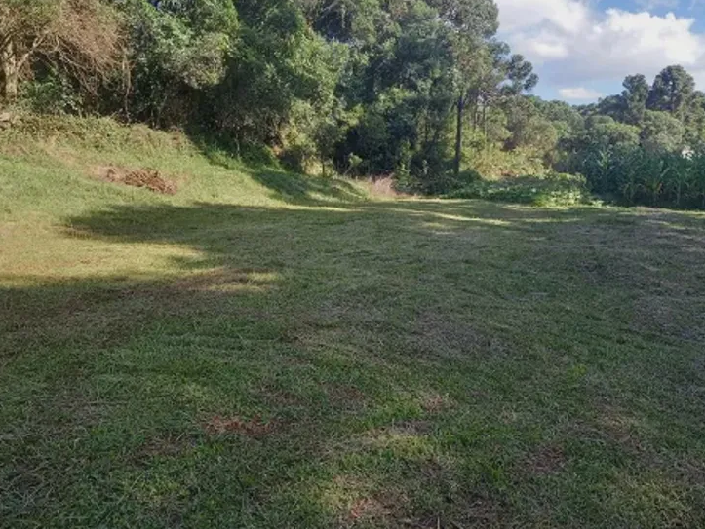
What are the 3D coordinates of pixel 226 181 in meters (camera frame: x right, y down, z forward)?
(-2.55, -1.67, 11.15)

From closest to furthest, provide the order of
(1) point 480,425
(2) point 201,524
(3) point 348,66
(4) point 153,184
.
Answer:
(2) point 201,524
(1) point 480,425
(4) point 153,184
(3) point 348,66

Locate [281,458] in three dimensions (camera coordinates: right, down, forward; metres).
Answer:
(-0.23, 0.62, 1.74)

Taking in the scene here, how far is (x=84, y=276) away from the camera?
403 cm

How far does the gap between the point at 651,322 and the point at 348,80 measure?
54.0 feet

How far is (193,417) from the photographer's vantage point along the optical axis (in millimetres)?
1943

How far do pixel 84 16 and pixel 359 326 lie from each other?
9.01 meters

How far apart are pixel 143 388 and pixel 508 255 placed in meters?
4.21

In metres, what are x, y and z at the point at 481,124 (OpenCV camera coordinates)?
(6.86, -7.47, 29.72)

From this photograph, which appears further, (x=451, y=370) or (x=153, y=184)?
(x=153, y=184)

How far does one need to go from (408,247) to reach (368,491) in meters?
4.39

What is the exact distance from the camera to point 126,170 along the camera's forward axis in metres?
9.51

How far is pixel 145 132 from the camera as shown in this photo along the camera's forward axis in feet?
36.0

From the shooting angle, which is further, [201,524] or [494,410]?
[494,410]

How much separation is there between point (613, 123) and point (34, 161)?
159 ft

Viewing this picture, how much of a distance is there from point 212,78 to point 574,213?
780 cm

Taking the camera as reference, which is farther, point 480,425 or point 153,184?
point 153,184

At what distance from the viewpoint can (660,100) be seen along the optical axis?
58.3m

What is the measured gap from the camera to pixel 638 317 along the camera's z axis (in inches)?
147

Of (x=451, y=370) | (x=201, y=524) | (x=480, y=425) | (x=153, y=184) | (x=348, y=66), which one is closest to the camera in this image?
(x=201, y=524)

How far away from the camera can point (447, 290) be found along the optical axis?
4.05 m

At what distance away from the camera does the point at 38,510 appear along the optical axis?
1.45 meters

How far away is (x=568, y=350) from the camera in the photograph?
298 cm
